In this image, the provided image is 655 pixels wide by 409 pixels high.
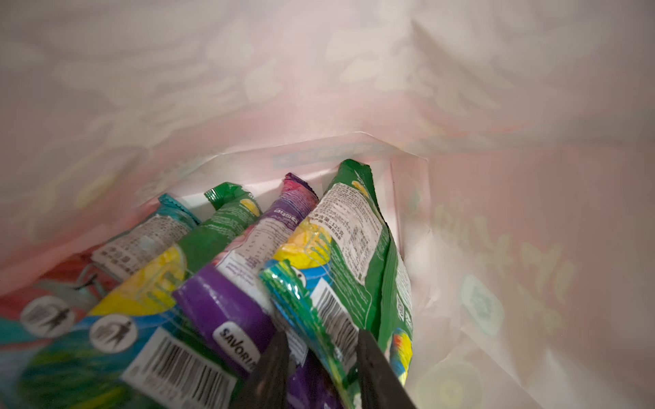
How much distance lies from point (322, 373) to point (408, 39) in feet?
0.387

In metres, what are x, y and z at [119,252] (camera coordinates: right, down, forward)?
(-0.097, 0.016, 0.109)

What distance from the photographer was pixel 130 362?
0.078m

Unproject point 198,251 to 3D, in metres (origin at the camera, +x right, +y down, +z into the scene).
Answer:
(-0.062, 0.017, 0.114)

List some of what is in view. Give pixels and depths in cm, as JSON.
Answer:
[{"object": "purple packet", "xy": [248, 275], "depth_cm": 10.0}, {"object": "green packet", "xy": [340, 247], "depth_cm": 11.9}]

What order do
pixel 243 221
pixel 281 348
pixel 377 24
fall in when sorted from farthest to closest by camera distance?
pixel 243 221 → pixel 281 348 → pixel 377 24

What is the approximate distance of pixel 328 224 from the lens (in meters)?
0.120

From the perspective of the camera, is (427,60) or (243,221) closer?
(427,60)

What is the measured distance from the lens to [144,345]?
8.2 cm

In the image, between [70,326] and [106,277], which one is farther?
[106,277]

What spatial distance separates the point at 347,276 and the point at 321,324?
0.096 feet

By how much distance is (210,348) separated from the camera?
9.4cm

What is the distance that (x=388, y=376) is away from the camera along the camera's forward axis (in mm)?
67

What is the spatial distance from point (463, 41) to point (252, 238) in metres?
0.105

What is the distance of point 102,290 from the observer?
0.092 m

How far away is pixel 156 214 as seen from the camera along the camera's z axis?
0.137 meters

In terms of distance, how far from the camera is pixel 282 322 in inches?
3.86

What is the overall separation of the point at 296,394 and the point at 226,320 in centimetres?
3.9
